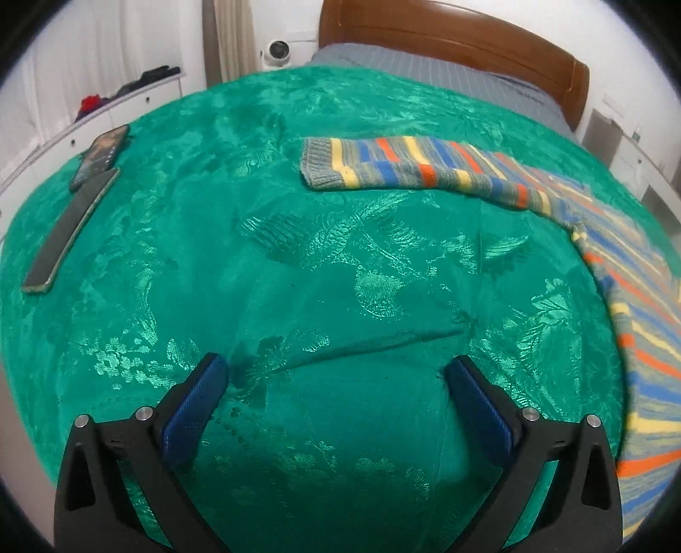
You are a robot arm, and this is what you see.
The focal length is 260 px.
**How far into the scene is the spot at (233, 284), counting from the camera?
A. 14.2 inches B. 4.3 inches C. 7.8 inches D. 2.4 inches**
B. 4.3 inches

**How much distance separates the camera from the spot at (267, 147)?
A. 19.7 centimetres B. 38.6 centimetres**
A. 19.7 centimetres

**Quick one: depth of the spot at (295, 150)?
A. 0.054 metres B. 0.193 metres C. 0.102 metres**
B. 0.193 metres

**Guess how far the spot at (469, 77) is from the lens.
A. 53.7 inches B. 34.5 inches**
B. 34.5 inches

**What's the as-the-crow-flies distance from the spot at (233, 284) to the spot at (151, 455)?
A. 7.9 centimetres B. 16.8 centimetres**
A. 7.9 centimetres

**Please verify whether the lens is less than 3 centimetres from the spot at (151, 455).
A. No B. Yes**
A. No

